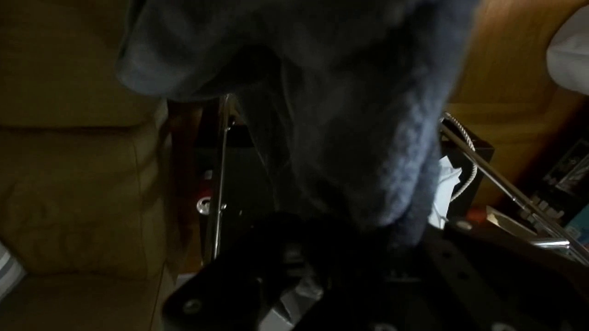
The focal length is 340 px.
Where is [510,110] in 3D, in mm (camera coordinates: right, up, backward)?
(940, 249, -1488)

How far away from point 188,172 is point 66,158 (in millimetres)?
552

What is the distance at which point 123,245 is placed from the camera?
101.8cm

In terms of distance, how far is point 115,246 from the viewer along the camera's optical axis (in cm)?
101.7

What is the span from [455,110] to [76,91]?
135.8 cm

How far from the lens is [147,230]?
1.01 metres

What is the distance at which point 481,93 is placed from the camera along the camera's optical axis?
1.42 m

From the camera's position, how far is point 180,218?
1489 millimetres

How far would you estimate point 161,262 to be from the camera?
3.766 ft

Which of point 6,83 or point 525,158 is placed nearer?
point 6,83

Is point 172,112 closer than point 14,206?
No

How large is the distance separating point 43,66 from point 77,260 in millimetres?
611

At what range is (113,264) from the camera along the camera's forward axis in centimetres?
106.1

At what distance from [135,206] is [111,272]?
0.30 meters

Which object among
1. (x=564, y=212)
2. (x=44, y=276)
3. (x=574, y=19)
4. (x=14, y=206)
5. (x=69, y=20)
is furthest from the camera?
(x=564, y=212)

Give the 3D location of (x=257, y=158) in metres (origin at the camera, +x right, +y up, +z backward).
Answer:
(-0.108, 0.023, -0.925)

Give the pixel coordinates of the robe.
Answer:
[331, 128]

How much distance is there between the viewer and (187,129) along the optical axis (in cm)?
128.2
